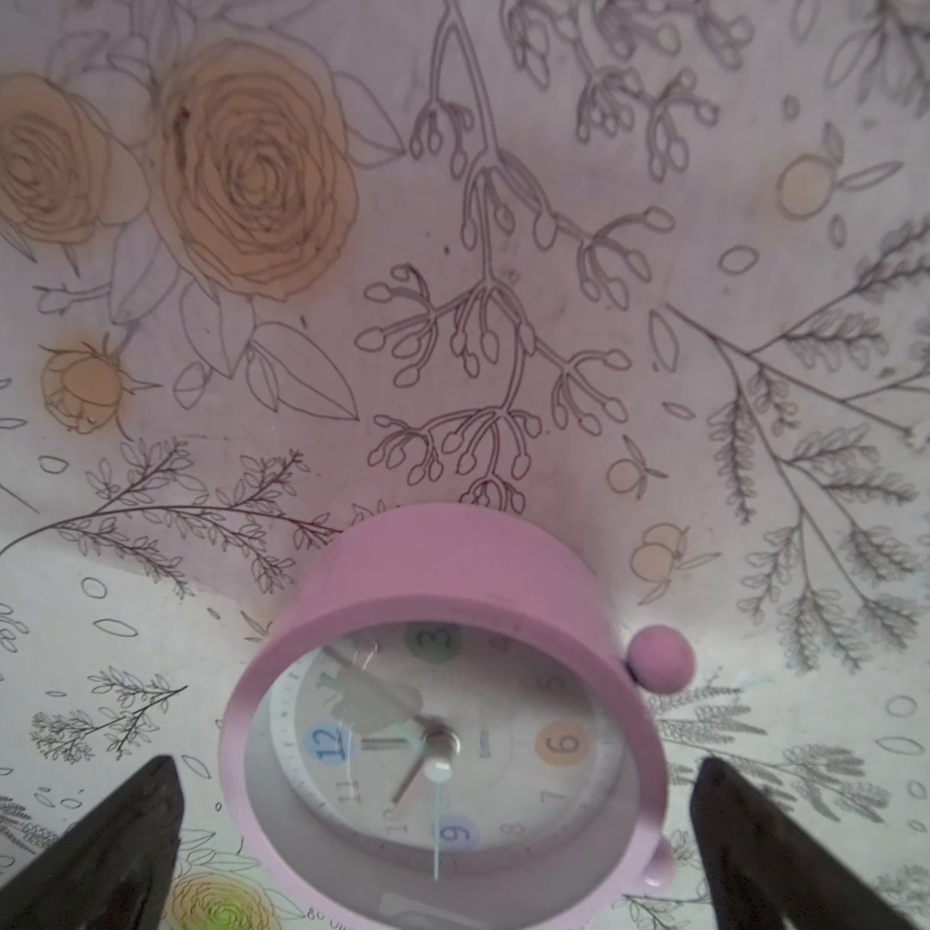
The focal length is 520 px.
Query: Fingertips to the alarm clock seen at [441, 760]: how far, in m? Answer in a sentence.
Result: The Euclidean distance from the gripper fingertips to the alarm clock seen at [441, 760] is 0.011 m.
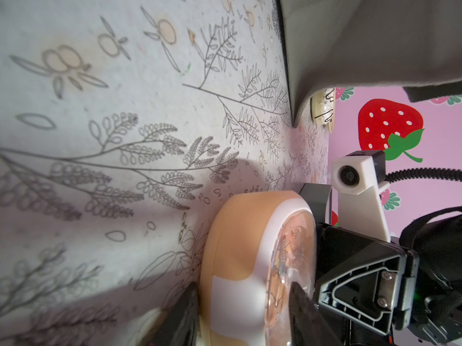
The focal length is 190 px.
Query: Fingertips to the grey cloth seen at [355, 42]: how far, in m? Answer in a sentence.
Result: The Euclidean distance from the gripper fingertips to the grey cloth seen at [355, 42] is 0.221 m.
